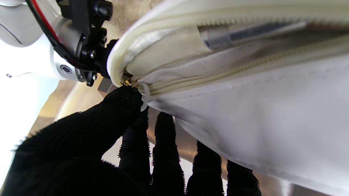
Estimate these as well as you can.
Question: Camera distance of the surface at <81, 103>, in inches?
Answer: 33.1

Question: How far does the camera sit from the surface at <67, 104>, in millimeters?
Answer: 837

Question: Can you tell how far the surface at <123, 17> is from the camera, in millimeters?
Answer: 273

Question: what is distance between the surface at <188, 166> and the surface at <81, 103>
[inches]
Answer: 27.3

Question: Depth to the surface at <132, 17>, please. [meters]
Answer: 0.262

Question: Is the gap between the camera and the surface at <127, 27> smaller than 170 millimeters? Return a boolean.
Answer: False

